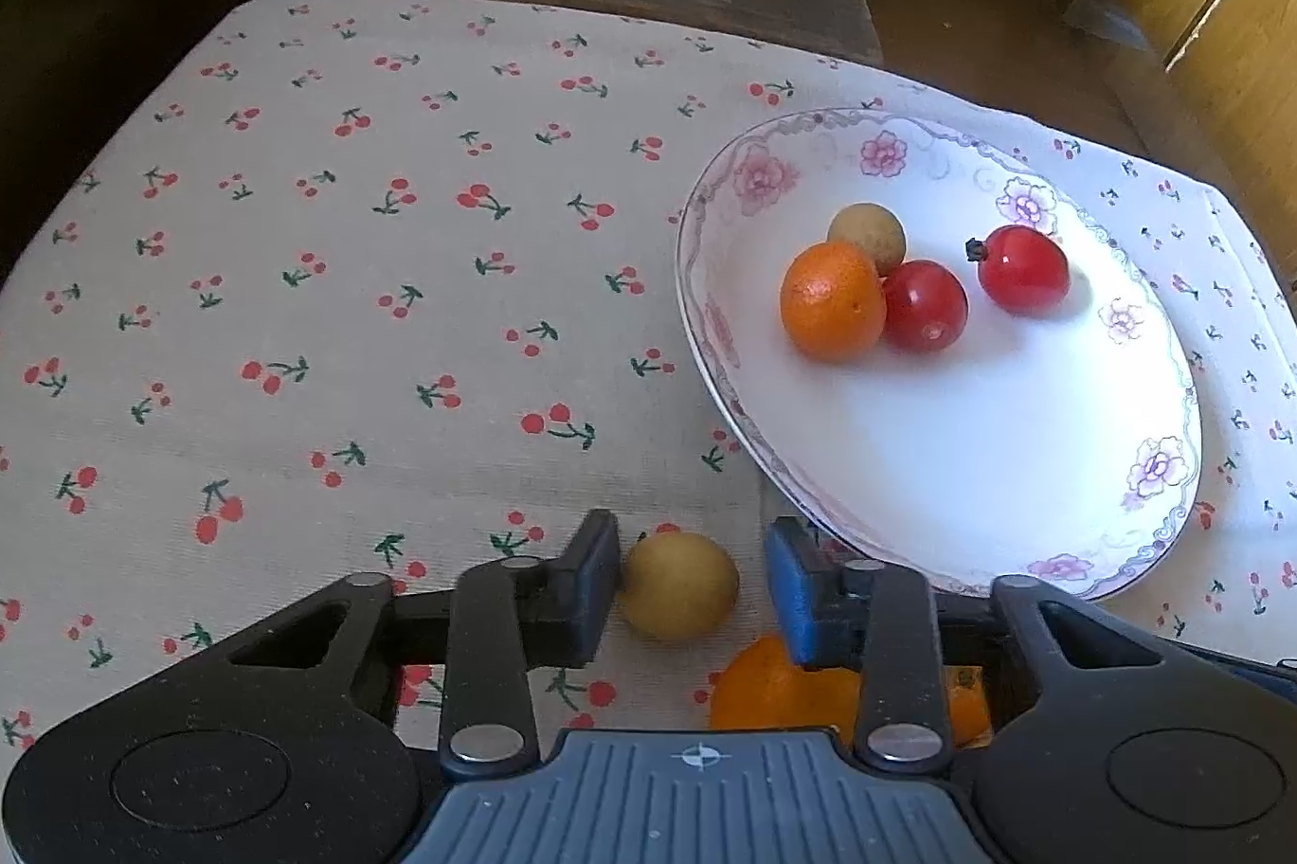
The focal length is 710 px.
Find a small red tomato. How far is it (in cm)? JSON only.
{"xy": [926, 296], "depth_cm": 20.9}
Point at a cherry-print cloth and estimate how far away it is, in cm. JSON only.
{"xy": [351, 308], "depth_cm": 19.0}
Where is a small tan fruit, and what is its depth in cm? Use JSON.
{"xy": [678, 595], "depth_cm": 15.4}
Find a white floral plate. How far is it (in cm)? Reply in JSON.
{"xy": [1041, 445], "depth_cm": 21.6}
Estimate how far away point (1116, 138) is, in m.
0.892
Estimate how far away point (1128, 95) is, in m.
0.934
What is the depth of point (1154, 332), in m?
0.227
